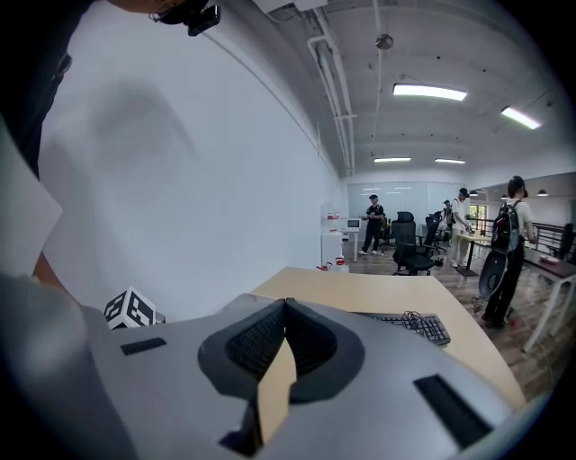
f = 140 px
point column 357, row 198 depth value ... 4.57 m
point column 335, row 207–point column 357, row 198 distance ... 3.38 m
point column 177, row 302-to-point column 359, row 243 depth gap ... 4.10 m
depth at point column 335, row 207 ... 1.89 m
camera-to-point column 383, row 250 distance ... 3.51 m
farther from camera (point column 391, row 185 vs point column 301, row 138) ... point column 391, row 185
